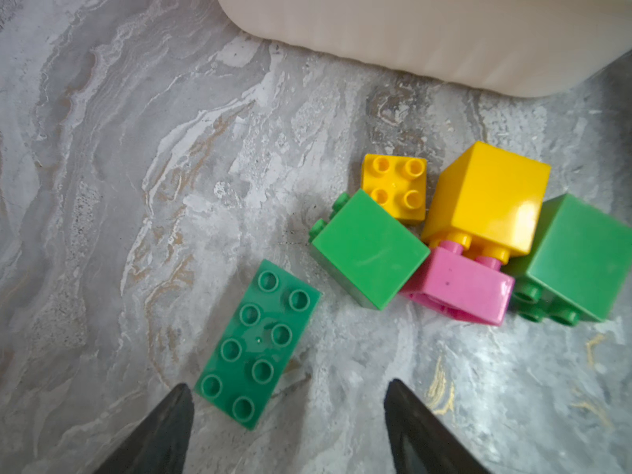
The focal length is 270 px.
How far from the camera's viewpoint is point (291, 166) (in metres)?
0.153

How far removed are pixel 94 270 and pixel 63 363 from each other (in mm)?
48

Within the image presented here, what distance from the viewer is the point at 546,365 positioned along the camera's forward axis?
13.9 centimetres

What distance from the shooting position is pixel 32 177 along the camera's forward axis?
0.145m

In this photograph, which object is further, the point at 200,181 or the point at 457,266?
the point at 200,181

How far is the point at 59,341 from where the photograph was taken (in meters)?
0.129

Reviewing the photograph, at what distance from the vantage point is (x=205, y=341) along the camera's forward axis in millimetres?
133

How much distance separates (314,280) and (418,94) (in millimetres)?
118

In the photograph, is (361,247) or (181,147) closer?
(361,247)

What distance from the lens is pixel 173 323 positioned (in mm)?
134

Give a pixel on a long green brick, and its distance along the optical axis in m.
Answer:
[258,345], 0.115 m

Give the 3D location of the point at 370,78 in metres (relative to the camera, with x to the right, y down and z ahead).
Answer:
(0.031, -0.088, 0.166)

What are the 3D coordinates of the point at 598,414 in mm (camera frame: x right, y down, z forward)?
(130, 77, 136)

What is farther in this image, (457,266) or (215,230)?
(215,230)

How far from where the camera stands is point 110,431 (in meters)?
0.122

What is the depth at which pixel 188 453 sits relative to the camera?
122mm

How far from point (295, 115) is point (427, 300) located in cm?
12.0

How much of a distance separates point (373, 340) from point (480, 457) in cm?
6.7
